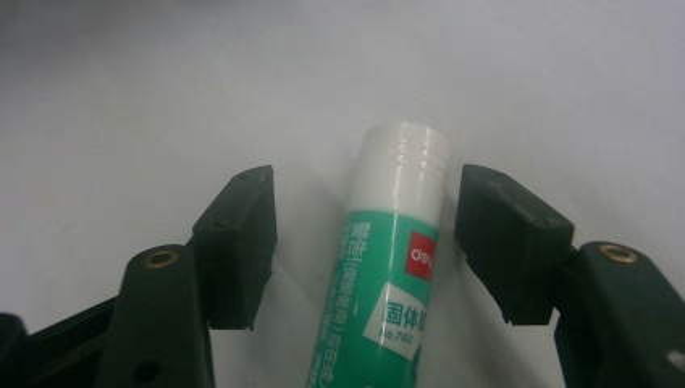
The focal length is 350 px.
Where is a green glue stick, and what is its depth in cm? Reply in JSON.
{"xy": [367, 350], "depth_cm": 7.5}
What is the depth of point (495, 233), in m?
0.077
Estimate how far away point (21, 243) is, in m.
0.112
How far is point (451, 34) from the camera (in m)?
0.133
